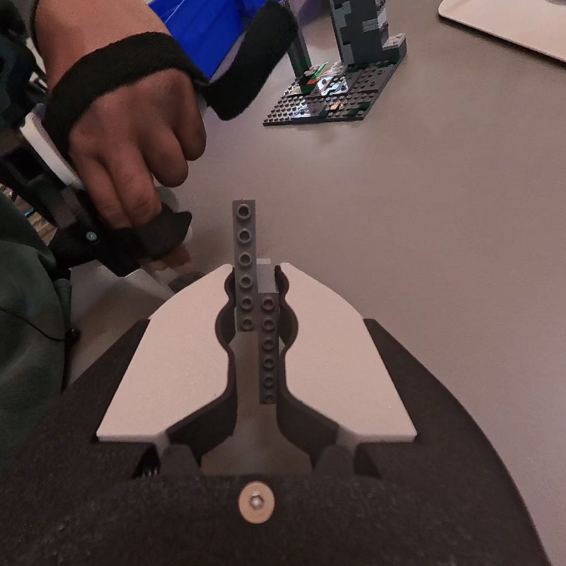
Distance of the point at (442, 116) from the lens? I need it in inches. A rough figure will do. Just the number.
10

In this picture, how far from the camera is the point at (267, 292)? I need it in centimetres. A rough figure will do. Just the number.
11

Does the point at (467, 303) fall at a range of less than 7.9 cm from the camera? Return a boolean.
False

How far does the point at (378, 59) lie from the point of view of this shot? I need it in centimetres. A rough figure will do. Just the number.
32

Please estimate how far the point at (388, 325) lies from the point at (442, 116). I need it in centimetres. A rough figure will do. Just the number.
18

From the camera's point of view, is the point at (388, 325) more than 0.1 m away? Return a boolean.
True

